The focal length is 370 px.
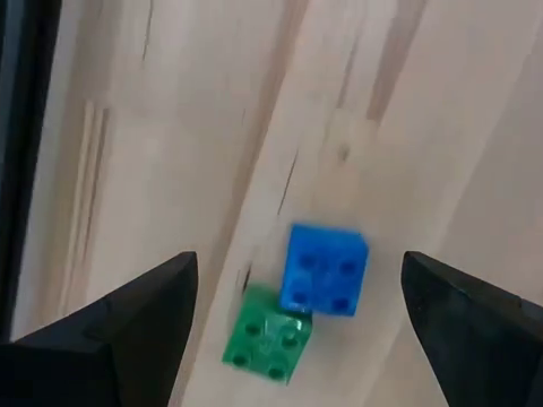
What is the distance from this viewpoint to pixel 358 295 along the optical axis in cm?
14.4

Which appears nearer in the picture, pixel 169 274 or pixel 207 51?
pixel 169 274

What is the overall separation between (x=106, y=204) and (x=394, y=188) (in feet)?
0.423

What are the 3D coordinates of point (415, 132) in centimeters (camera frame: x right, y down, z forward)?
(5.9, -2.9, 15.0)

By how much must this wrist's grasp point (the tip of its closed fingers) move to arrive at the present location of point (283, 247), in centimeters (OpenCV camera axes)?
(-0.4, 0.0, 5.7)

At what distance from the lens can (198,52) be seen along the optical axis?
5.91 inches

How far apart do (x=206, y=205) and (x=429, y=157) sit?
0.321 feet

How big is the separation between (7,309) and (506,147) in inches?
9.68

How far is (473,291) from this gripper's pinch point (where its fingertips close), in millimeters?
46

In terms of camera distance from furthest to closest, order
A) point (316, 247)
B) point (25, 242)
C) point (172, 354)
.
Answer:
1. point (25, 242)
2. point (316, 247)
3. point (172, 354)

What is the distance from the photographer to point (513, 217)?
15.5 centimetres

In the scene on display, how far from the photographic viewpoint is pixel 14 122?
155 millimetres

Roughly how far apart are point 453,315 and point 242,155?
10.4 centimetres

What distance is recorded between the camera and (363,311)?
17.1 centimetres

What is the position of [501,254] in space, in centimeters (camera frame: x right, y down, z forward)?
(10.1, 2.3, 15.9)

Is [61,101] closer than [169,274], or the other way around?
[169,274]

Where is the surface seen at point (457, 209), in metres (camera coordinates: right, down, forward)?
(0.080, 0.003, 0.156)

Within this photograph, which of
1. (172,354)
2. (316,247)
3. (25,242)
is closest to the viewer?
(172,354)

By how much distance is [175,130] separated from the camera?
0.519 feet

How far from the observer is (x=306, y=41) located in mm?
146

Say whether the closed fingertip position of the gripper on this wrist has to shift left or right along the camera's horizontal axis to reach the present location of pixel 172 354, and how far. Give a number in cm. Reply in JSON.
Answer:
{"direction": "left", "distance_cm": 3.3}

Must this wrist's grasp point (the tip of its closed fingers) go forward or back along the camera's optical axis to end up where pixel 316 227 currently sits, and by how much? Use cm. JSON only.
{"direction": "forward", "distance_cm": 5.1}

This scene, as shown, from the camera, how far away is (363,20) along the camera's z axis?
0.467ft

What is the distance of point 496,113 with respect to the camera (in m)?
0.146

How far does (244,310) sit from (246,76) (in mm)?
97

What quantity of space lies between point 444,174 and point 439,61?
1.78 inches
